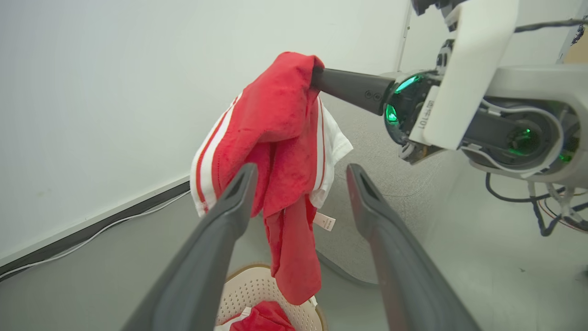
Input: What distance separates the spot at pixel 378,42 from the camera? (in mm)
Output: About 1500 mm.
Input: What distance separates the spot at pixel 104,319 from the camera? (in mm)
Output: About 489 mm.
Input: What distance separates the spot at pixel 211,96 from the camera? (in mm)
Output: About 807 mm.
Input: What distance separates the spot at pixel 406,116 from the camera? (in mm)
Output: About 145 mm.
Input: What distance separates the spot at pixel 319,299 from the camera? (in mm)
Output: About 542 mm.
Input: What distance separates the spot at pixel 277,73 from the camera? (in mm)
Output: About 157 mm.
